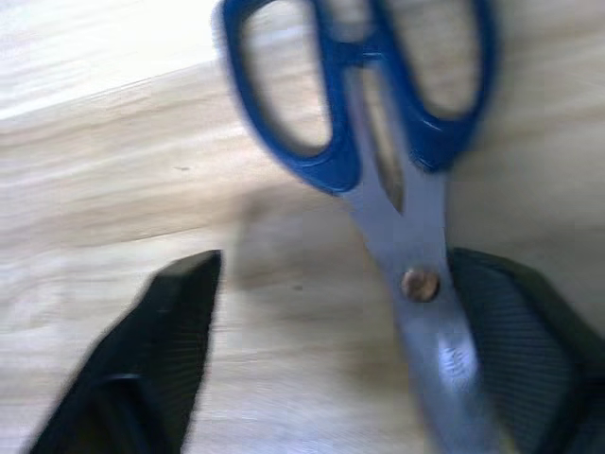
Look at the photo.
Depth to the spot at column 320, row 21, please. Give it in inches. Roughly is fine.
The depth is 5 inches.
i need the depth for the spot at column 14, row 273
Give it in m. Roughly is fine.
The spot at column 14, row 273 sits about 0.14 meters away.
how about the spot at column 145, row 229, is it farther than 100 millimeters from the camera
yep
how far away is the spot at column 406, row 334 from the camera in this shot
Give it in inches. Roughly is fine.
It's 4 inches away.
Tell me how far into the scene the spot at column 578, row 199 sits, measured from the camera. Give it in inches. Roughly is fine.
Depth: 4 inches.
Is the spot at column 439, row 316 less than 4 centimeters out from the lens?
nope
